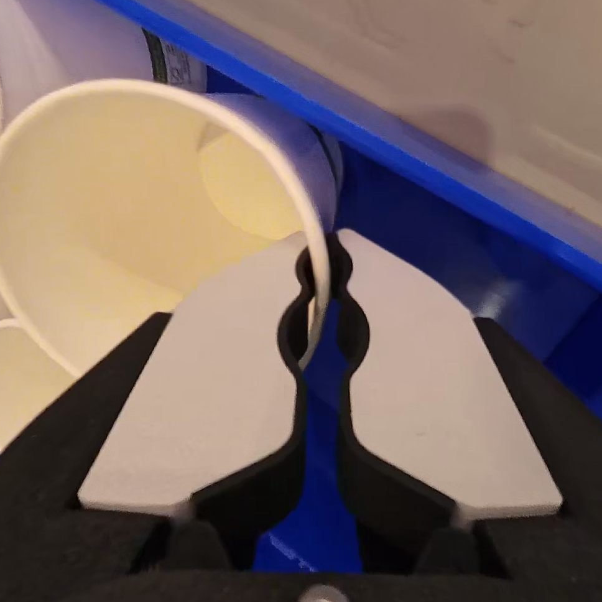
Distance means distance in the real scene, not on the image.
d(the point at (278,483), the point at (94,420)): 2.9 cm.
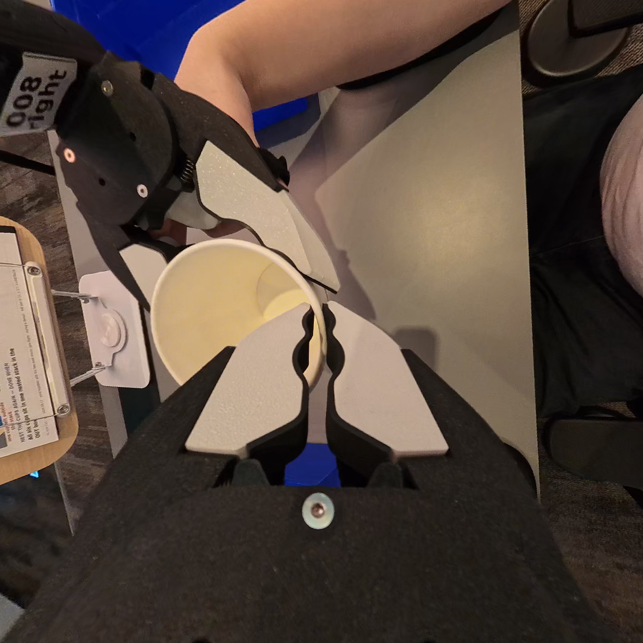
d(the point at (383,50), the point at (354,97)): 9.9 cm.
